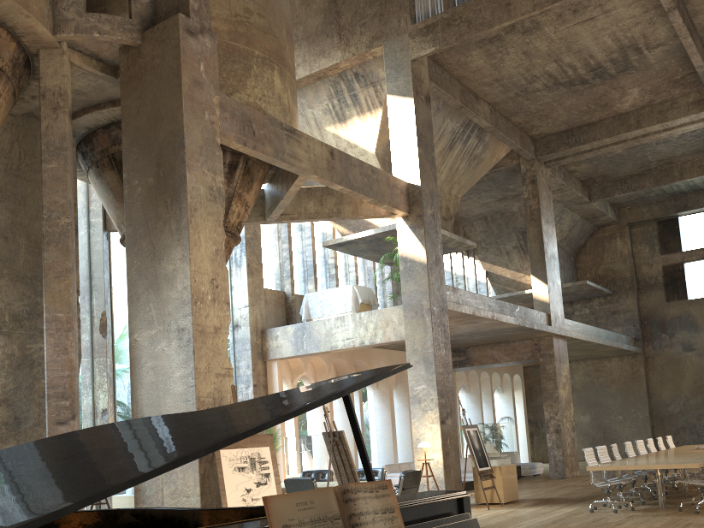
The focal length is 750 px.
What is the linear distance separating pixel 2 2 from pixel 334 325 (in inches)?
369

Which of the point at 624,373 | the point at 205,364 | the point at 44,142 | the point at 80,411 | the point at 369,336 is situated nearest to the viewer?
the point at 205,364

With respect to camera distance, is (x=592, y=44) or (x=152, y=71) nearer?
(x=152, y=71)

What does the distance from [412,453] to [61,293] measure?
47.6ft

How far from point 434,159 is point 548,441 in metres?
8.91

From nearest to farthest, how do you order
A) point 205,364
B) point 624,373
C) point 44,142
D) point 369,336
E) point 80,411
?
point 205,364 < point 44,142 < point 369,336 < point 624,373 < point 80,411

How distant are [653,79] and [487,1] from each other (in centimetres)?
601

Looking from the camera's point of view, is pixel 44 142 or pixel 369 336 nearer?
pixel 44 142

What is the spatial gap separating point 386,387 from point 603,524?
35.3 ft

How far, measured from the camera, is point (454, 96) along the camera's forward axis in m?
17.5

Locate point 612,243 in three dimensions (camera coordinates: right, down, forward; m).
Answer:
(9.84, -0.73, 29.16)

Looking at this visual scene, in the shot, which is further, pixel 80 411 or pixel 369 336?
pixel 80 411

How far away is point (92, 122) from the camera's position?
11410 millimetres

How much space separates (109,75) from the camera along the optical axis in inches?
395

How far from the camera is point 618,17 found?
51.8 ft

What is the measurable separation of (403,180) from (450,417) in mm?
4745

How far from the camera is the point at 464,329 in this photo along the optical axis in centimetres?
1820

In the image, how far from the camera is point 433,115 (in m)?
18.4

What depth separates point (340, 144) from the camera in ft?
58.5

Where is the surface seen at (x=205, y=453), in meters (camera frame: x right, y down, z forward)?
(-0.27, 0.35, 1.35)

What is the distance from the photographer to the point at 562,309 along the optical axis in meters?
21.5

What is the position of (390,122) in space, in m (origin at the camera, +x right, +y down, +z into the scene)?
(0.76, -2.80, 15.59)

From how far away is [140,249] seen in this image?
8933 millimetres
